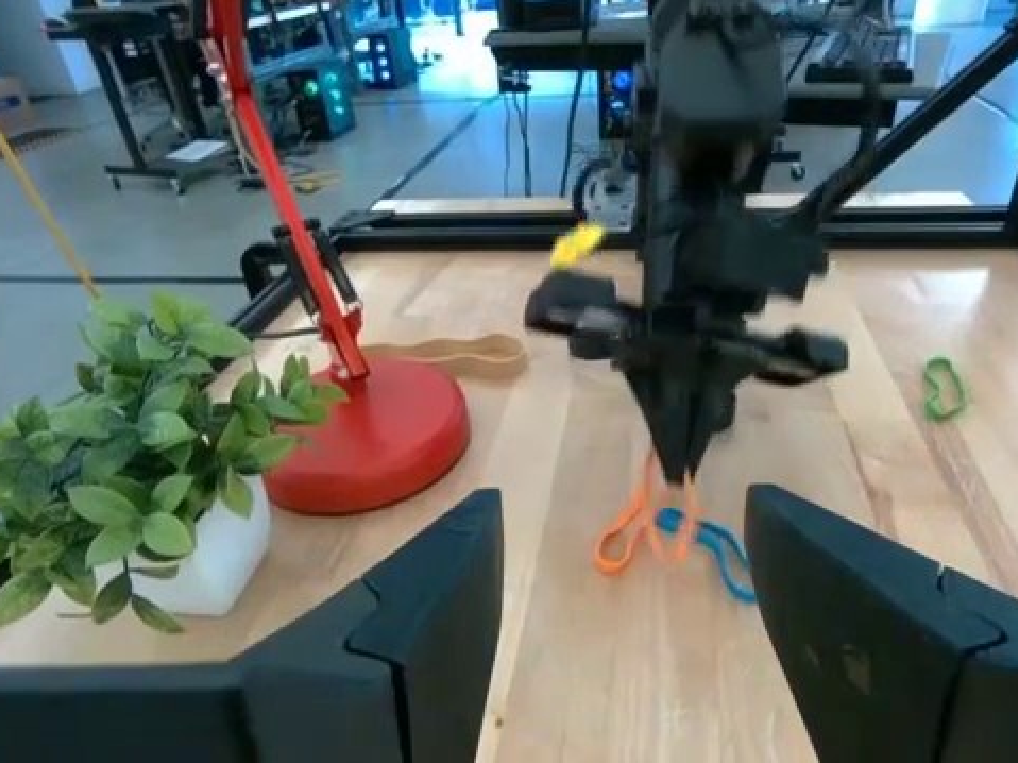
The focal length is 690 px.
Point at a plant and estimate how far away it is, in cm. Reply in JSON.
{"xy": [105, 472], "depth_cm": 28.1}
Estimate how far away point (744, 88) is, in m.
0.31
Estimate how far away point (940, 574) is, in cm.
7.3
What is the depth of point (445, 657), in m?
0.07
